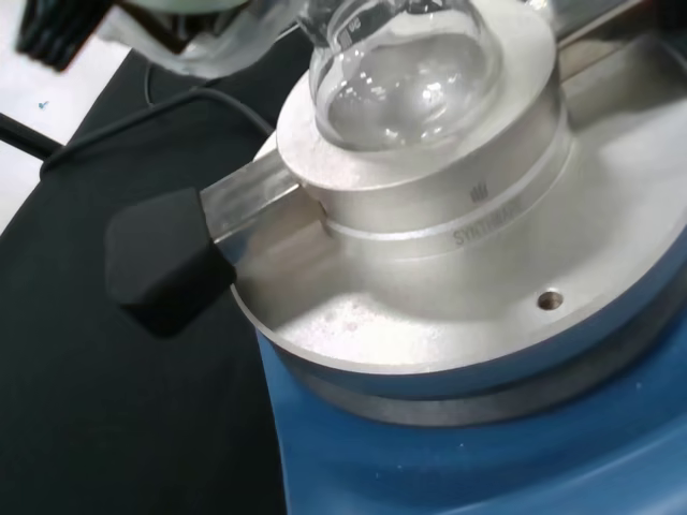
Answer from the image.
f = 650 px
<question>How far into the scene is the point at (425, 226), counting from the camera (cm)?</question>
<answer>16.4cm.</answer>
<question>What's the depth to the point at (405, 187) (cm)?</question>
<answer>15.5cm.</answer>
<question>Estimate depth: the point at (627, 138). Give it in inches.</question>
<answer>6.7in.</answer>
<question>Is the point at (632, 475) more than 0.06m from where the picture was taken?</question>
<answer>Yes.</answer>
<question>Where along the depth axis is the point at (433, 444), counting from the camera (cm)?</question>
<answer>17.8cm.</answer>
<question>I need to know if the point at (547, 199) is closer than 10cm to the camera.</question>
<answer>No.</answer>
